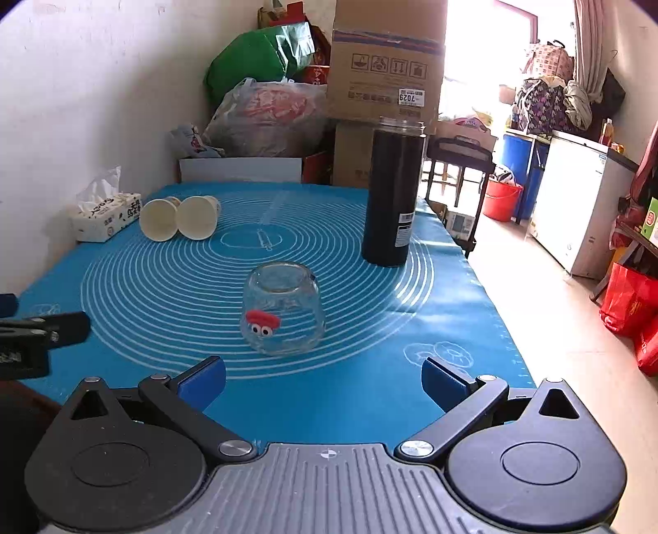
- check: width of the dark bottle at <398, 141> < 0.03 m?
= no
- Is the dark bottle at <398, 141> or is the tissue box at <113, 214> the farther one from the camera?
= tissue box
